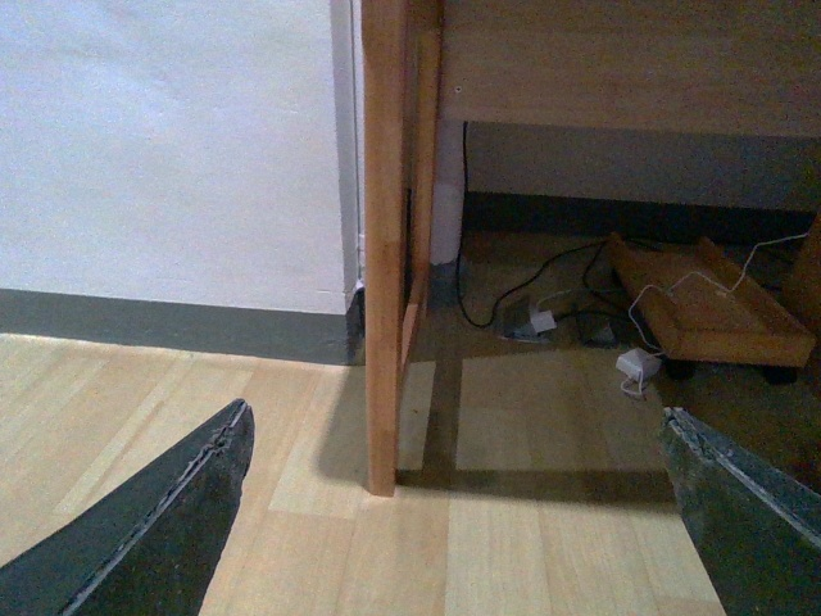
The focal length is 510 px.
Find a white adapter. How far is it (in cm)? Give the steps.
Pixel: (639, 366)
Edges: (621, 355), (654, 374)
Size in pixels = √((654 − 621)² + (374 − 355)²) = 38 px
True size ≈ 6.5 cm
Distance = focal length × true size / size in pixels = 510 × 6.5 / 38 = 87.2 cm
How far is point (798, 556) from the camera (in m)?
0.07
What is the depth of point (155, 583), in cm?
7.1
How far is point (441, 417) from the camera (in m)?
0.83
